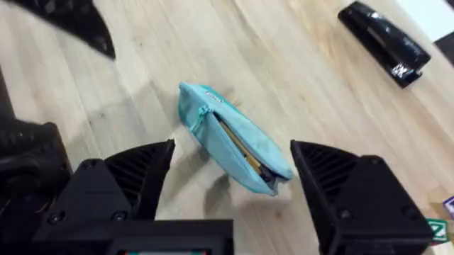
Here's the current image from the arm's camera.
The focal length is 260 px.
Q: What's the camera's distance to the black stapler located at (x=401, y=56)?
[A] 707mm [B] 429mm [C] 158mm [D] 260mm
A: [B] 429mm
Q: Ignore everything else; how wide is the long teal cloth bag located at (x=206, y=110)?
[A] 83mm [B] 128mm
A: [A] 83mm
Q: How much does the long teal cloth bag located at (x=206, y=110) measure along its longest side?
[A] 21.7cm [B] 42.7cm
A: [A] 21.7cm
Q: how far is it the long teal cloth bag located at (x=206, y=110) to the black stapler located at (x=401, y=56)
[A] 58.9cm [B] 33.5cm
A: [B] 33.5cm
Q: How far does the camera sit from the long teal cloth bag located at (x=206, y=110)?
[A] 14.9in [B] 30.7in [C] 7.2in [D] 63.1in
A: [A] 14.9in
